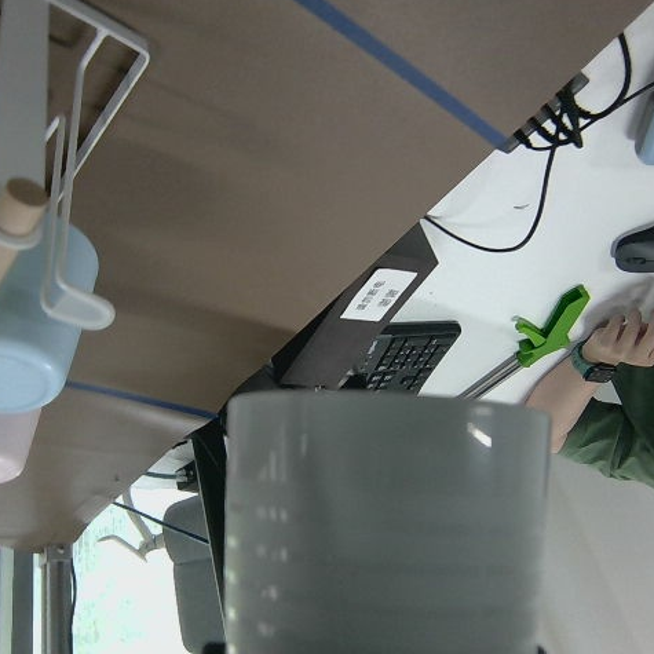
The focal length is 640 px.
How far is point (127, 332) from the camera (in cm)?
54.1
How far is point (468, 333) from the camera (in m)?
0.886
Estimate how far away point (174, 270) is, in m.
0.494
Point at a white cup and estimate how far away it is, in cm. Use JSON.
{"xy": [387, 512], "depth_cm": 11.1}
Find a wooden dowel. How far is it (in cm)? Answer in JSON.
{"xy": [19, 205], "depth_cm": 19.9}
